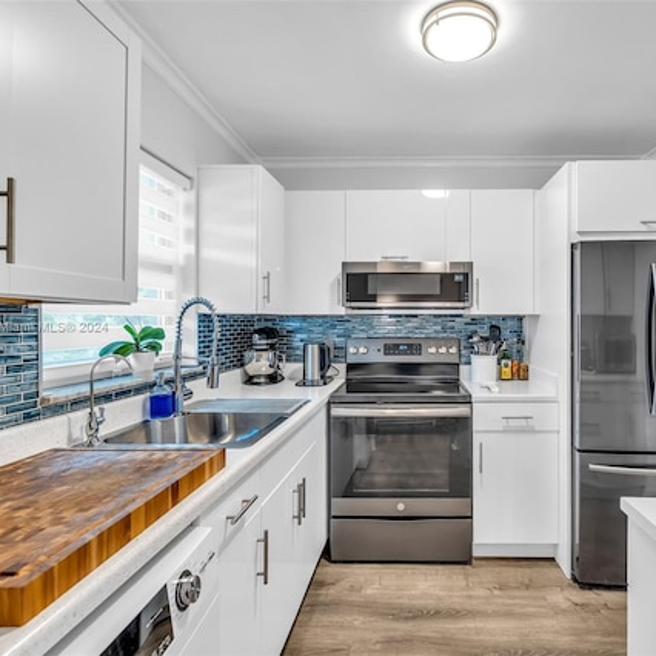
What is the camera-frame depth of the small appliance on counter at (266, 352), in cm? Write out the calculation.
Edge pixels: (263, 326), (263, 384)
Actual size across the view ≈ 35.1 cm
Apparent size = 384 − 326 = 58 px
Focal length ≈ 500 px
Distance = focal length × actual size ÷ apparent size = 500 × 35.1 ÷ 58 = 302.6 cm
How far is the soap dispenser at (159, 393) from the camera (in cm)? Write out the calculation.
Edge pixels: (160, 373), (160, 419)
Actual size across the view ≈ 17.2 cm
Apparent size = 419 − 373 = 46 px
Distance = focal length × actual size ÷ apparent size = 500 × 17.2 ÷ 46 = 187.0 cm
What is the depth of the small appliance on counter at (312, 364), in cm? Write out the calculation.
Edge pixels: (314, 341), (314, 386)
Actual size across the view ≈ 26.9 cm
Apparent size = 386 − 341 = 45 px
Distance = focal length × actual size ÷ apparent size = 500 × 26.9 ÷ 45 = 298.9 cm
